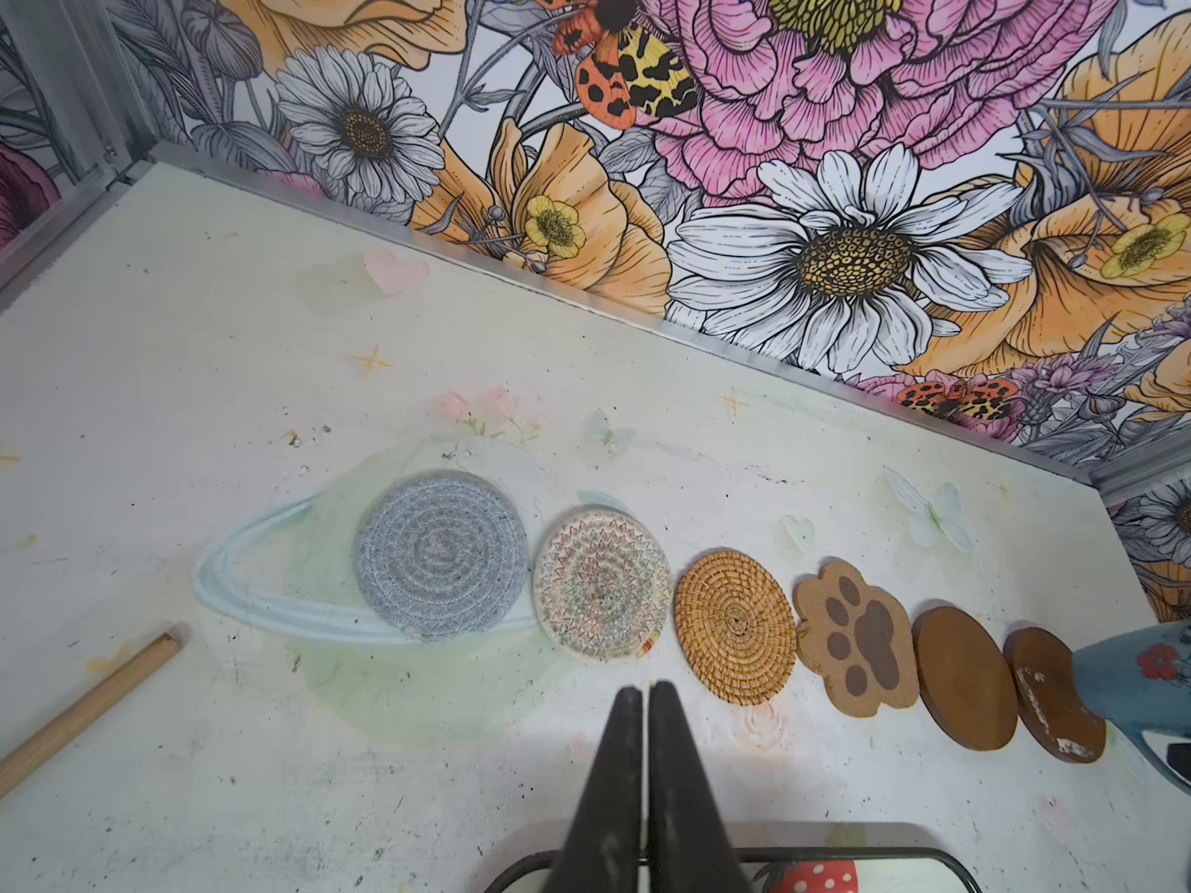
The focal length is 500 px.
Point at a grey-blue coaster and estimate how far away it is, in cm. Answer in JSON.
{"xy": [440, 556], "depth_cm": 33.5}
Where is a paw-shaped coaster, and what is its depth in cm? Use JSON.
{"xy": [852, 634], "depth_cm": 42.5}
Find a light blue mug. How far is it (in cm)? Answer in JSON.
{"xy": [1180, 677], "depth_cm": 37.3}
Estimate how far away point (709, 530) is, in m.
0.431
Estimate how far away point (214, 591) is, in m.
0.286
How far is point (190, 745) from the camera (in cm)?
25.3
